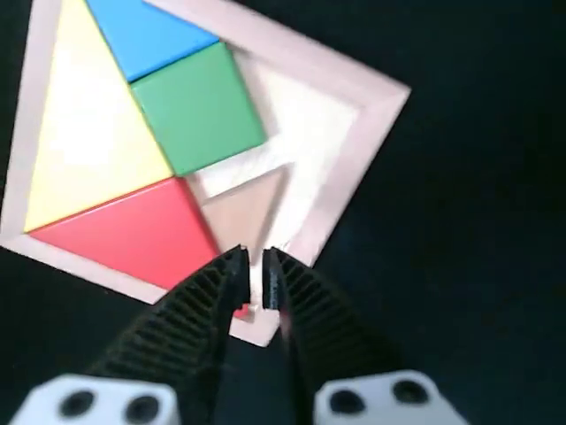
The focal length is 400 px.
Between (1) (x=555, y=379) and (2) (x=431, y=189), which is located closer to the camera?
(2) (x=431, y=189)

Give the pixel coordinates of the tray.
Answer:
[371,106]

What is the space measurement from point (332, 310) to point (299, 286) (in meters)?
0.014

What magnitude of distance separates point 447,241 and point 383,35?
0.273 feet

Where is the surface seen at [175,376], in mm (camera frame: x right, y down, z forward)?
(-20, 34, 79)

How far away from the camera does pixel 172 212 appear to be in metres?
0.155

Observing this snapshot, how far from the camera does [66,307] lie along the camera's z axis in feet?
0.596

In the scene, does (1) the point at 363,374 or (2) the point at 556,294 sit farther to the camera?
(2) the point at 556,294

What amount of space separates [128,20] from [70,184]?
0.066 m

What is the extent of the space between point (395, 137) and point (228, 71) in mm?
64

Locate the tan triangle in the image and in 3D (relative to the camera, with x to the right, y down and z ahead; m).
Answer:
(243, 208), at (-0.014, 0.001, 0.159)

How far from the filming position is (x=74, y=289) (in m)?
0.177

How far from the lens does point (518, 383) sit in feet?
0.623

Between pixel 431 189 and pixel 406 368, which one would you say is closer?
pixel 406 368

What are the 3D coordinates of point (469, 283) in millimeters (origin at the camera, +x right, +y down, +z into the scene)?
(80, 33, 170)

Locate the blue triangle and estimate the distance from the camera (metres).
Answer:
(146,36), 0.130 metres

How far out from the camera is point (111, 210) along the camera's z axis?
15.7cm

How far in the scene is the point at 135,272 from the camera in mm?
168

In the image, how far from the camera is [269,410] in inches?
8.04

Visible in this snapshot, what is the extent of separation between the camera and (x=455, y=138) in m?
0.146

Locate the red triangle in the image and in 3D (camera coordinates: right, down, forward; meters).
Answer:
[133, 234], at (-0.057, 0.011, 0.160)
